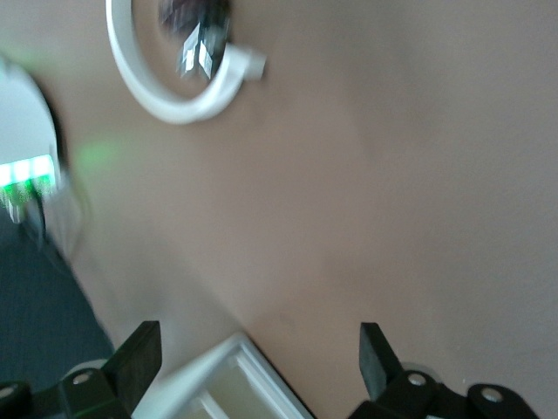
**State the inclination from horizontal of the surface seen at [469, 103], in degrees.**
0 deg

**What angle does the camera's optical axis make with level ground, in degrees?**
50 deg

